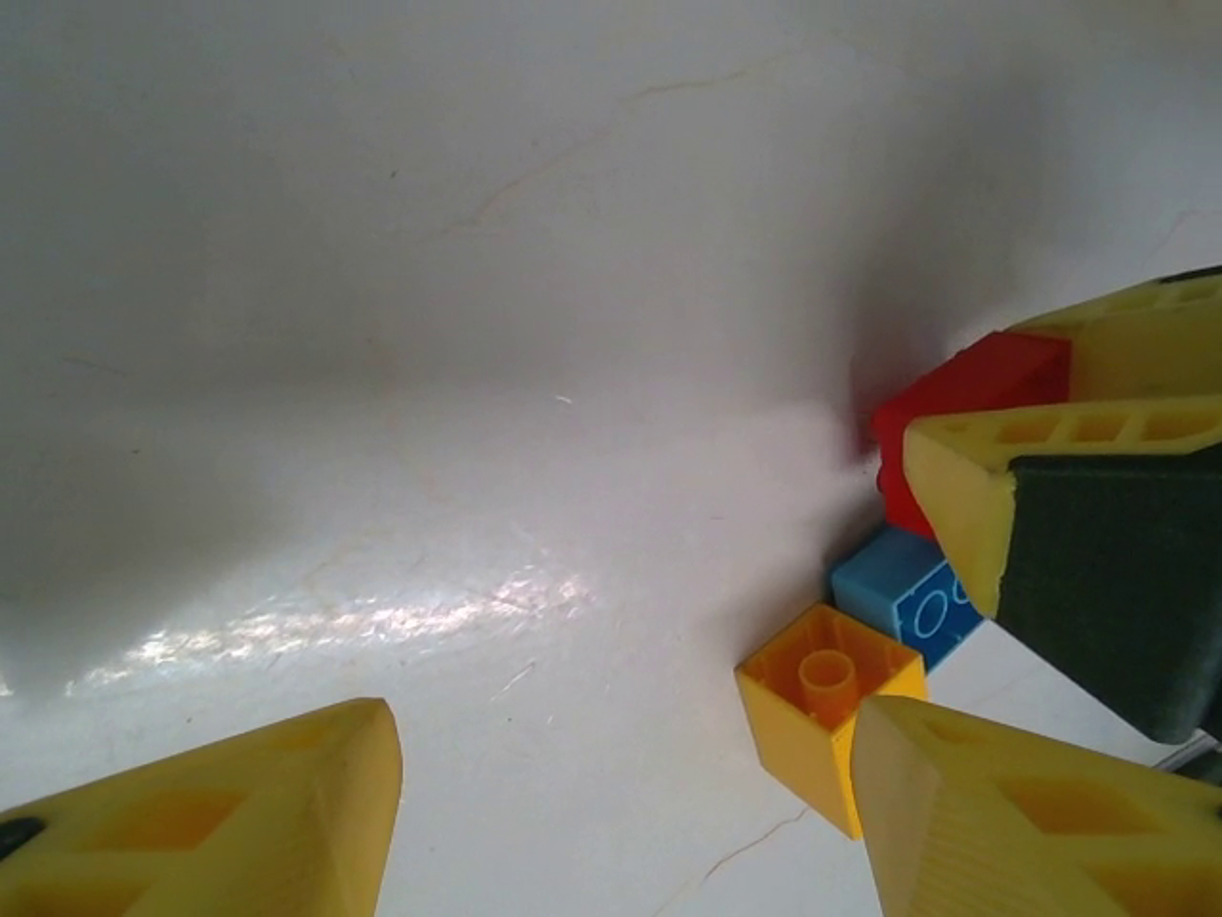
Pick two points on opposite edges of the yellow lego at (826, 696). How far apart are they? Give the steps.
Physical size ≈ 4.6 cm
Edges: (783, 782), (864, 624)
Apparent size = √((864 - 783)² + (782 - 624)²) = 178 px
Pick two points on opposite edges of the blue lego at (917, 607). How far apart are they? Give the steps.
Physical size ≈ 3.6 cm
Edges: (860, 550), (955, 645)
Apparent size = √((955 - 860)² + (645 - 550)²) = 134 px
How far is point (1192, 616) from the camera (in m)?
0.112
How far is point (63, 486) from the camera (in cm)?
9.9
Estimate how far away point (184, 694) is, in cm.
11.5
